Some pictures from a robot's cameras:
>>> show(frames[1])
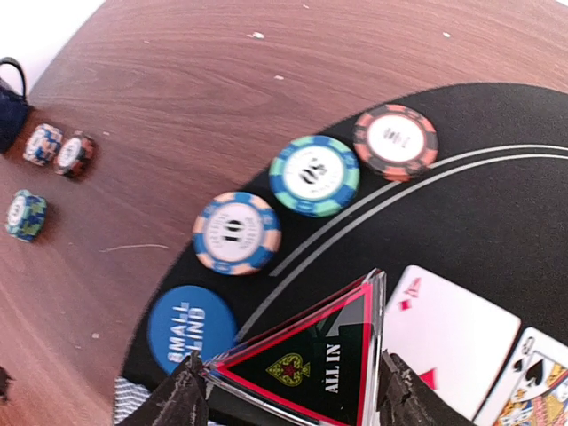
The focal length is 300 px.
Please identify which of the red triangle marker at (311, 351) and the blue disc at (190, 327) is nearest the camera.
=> The red triangle marker.
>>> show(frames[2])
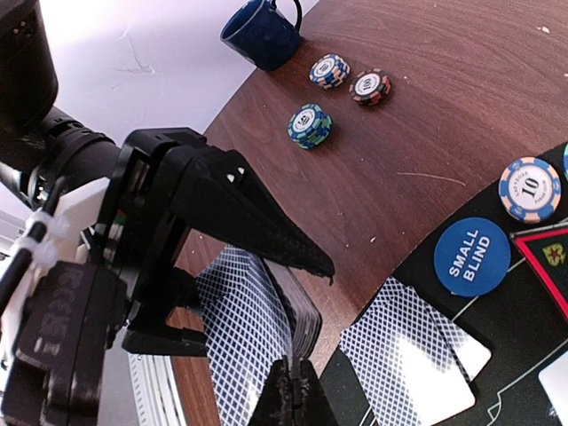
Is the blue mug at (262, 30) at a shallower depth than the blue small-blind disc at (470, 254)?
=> No.
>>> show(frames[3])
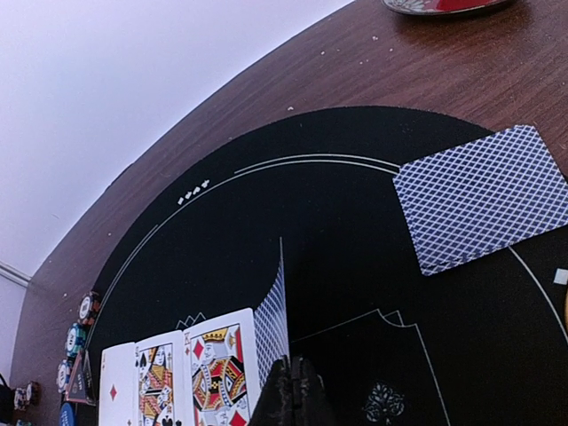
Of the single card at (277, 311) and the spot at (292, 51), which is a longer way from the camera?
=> The spot at (292, 51).
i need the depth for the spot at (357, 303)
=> Approximately 13.8 centimeters.
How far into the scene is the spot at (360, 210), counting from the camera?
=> Approximately 16.4 centimeters.
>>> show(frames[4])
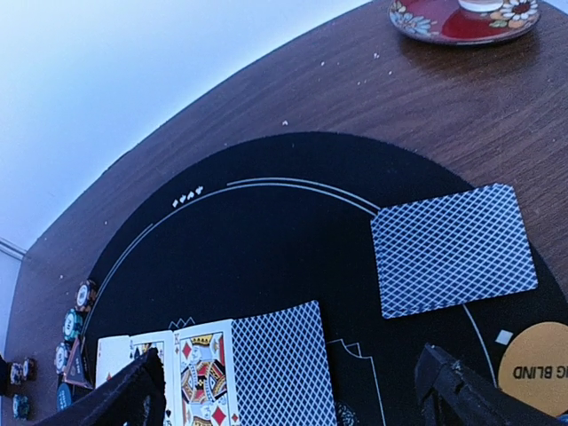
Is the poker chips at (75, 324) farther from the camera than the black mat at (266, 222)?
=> Yes.
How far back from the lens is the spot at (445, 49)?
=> Approximately 22.1 centimeters.
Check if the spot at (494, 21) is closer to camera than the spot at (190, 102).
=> Yes.
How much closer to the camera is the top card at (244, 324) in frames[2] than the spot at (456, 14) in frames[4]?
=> 10.8 centimeters.
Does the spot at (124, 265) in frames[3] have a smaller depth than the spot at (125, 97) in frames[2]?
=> Yes.
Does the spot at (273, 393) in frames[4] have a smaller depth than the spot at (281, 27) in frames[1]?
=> Yes.
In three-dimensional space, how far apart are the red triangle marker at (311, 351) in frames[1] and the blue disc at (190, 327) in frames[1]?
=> Approximately 7.3 centimeters.
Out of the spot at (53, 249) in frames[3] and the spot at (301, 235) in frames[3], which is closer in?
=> The spot at (301, 235) in frames[3].
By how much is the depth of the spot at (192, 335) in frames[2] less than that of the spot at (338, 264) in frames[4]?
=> 3.8 centimeters.
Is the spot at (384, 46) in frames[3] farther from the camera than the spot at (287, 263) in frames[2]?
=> Yes.
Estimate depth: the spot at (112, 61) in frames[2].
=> Approximately 41.0 centimeters.
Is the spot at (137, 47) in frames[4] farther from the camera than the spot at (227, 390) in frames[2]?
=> Yes.
